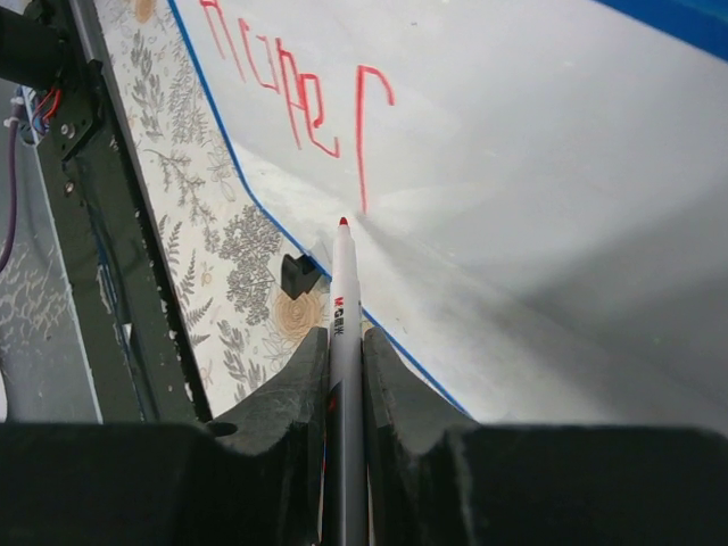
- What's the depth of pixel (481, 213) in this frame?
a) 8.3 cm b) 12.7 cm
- b
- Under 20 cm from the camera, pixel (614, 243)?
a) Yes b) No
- a
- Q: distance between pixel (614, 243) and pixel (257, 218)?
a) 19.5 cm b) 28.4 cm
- b
